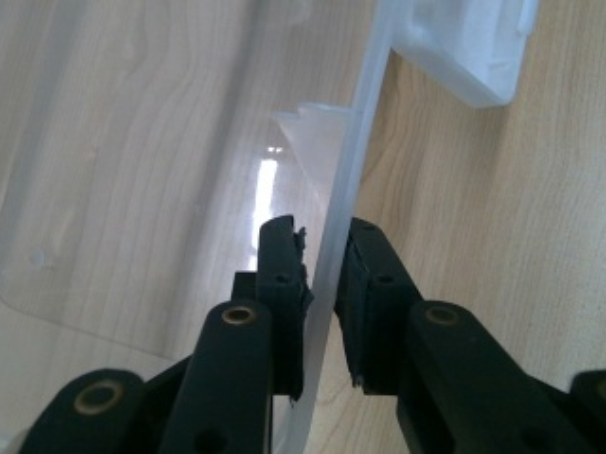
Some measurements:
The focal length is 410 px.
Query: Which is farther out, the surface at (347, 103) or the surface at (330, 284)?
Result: surface at (347, 103)
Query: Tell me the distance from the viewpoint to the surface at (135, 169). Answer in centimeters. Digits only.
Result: 20.0
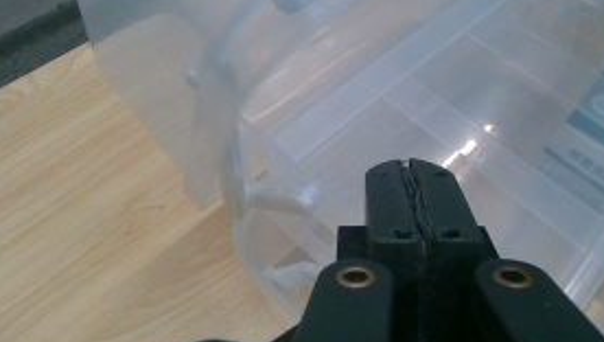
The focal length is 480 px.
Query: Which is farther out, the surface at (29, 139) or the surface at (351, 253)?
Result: surface at (29, 139)
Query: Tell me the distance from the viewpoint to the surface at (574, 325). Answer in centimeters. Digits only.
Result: 5.8
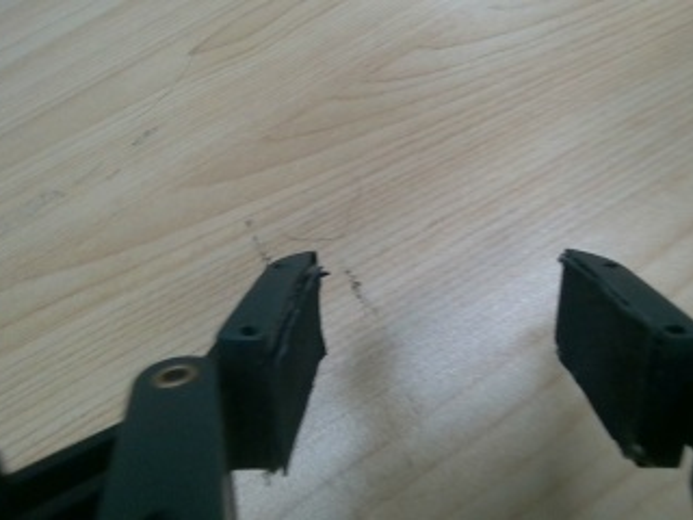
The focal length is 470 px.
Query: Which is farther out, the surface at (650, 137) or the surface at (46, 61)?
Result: surface at (46, 61)
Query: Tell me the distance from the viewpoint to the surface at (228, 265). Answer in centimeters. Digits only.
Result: 15.3
